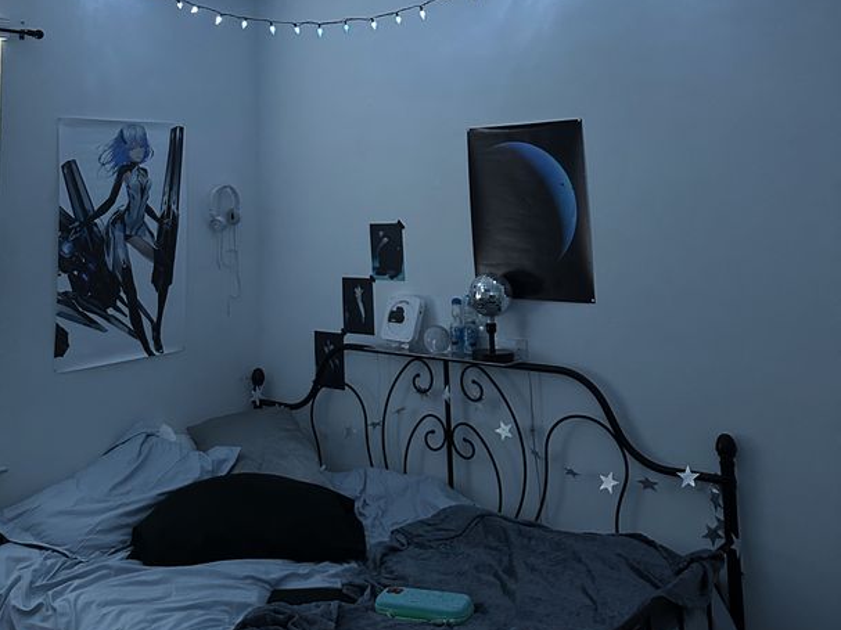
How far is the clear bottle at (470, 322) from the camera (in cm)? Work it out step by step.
Endpoints: (468, 296), (468, 354)
True size: about 21.7 cm
Apparent size = 354 - 296 = 58 px
Focal length: about 800 px
Depth = focal length * true size / apparent size = 800 * 21.7 / 58 = 299.3 cm
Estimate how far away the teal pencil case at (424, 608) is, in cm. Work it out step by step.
Endpoints: (374, 602), (473, 611)
True size: about 27.2 cm
Apparent size = sqrt((473 - 374)^2 + (611 - 602)^2) = 99 px
Depth = focal length * true size / apparent size = 800 * 27.2 / 99 = 219.8 cm
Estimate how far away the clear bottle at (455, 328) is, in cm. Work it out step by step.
Endpoints: (457, 296), (456, 353)
True size: about 22.0 cm
Apparent size = sqrt((457 - 456)^2 + (353 - 296)^2) = 57 px
Depth = focal length * true size / apparent size = 800 * 22.0 / 57 = 308.8 cm
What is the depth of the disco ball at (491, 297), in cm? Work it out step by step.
Endpoints: (488, 275), (488, 319)
True size: about 16.4 cm
Apparent size = 319 - 275 = 44 px
Depth = focal length * true size / apparent size = 800 * 16.4 / 44 = 298.2 cm
